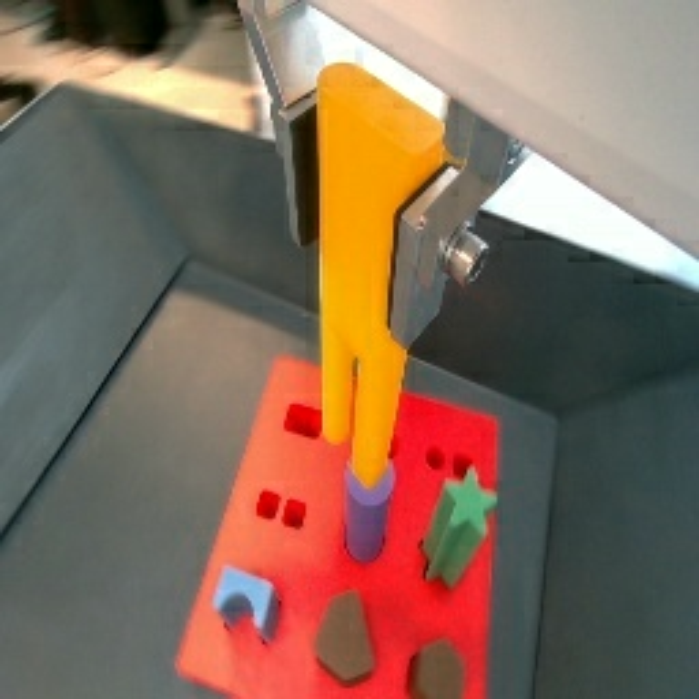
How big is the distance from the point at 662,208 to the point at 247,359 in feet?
1.561

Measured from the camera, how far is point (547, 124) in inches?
2.65

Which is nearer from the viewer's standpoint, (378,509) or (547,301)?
(378,509)

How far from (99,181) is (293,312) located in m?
0.265

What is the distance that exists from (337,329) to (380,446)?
0.176ft

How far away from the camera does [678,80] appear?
0.182 ft

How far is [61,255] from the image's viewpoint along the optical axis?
480 millimetres

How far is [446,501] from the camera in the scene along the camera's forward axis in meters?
0.287

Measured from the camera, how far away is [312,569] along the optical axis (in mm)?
354

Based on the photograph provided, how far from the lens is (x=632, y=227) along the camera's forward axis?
23.37 inches

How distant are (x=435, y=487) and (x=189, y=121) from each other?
39.1 cm

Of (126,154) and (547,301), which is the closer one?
(547,301)

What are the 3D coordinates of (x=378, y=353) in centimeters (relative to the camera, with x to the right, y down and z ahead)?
(1.4, 0.1, 16.5)

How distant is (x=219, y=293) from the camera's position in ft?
1.818

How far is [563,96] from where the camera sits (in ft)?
0.211

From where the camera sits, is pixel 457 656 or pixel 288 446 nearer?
pixel 457 656

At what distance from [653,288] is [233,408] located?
0.421 m

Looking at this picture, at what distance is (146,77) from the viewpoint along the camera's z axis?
129.2cm

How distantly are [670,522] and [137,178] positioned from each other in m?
0.624

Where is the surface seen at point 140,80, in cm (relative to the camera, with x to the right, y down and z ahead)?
(-61.2, -61.5, 128.7)

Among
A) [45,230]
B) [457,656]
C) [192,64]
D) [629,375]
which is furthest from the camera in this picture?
[192,64]

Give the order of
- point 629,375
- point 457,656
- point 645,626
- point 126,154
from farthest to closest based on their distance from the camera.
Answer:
point 126,154, point 629,375, point 645,626, point 457,656

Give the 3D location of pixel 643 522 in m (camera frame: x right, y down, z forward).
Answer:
(0.249, 0.108, 0.349)
